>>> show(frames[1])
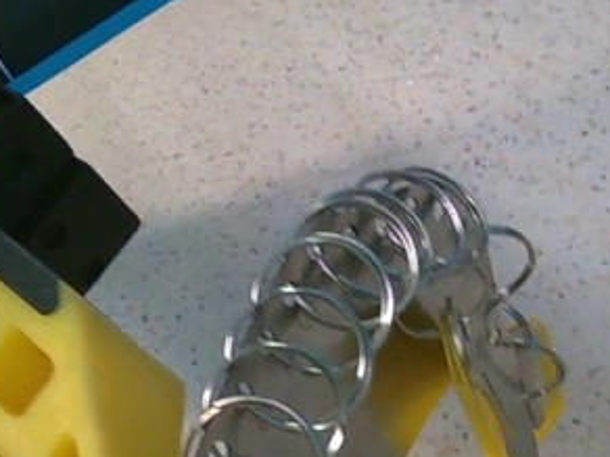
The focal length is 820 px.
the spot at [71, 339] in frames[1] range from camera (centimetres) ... 11
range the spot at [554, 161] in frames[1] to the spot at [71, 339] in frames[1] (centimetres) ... 26
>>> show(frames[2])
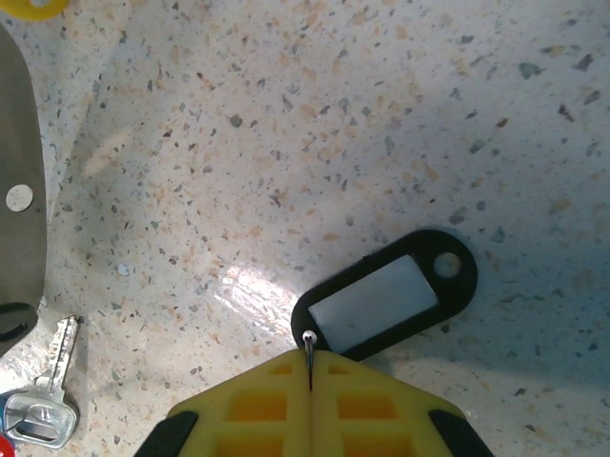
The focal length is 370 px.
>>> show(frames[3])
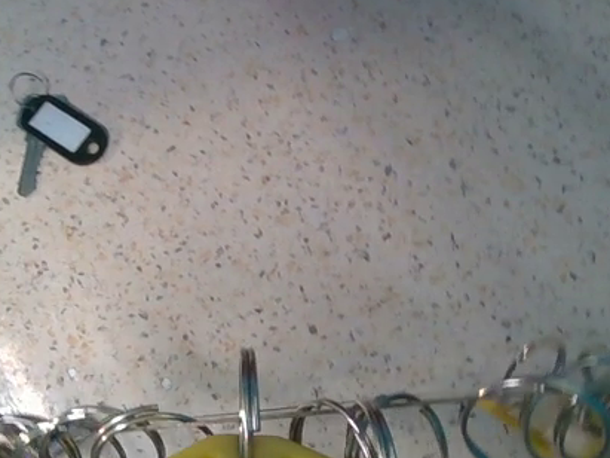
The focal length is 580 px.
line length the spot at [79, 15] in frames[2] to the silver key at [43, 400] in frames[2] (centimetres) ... 14
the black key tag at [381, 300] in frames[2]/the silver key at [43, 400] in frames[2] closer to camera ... black key tag
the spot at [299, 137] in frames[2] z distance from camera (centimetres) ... 10
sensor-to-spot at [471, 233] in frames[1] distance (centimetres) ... 16
